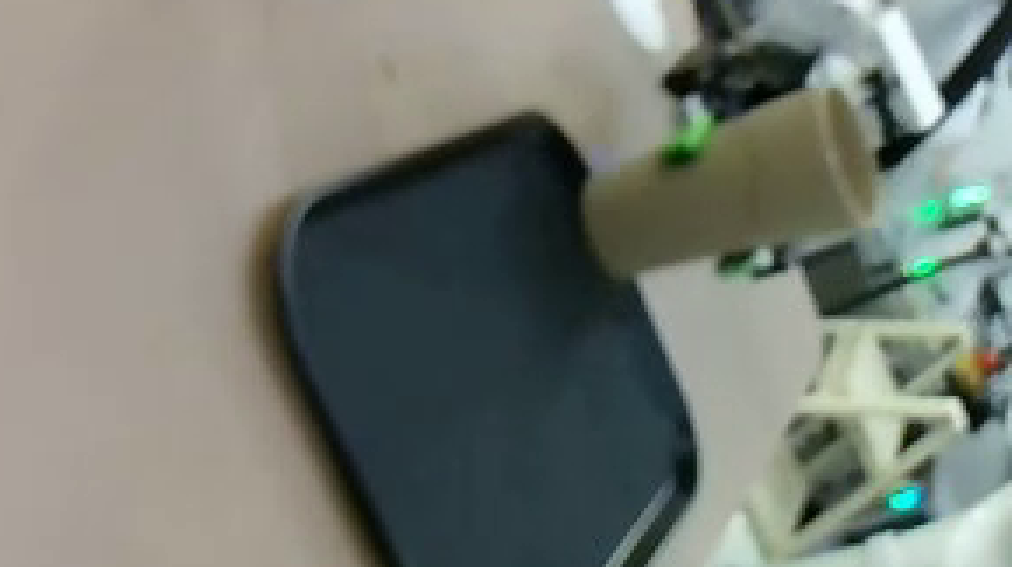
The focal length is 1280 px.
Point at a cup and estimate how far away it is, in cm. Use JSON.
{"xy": [789, 169], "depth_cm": 70.8}
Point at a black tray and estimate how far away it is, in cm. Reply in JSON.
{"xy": [491, 393], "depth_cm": 64.6}
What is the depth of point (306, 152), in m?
0.567
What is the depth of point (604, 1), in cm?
97.2
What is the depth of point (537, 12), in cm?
85.4
